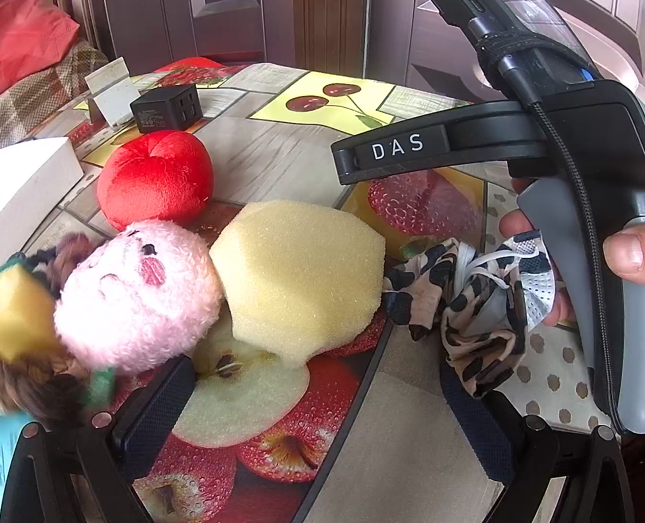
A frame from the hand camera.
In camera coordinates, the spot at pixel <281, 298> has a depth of 4 inches.
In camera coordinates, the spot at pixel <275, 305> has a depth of 4 inches.
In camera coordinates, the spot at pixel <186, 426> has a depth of 4 inches.
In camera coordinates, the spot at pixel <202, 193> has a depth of 5 inches.
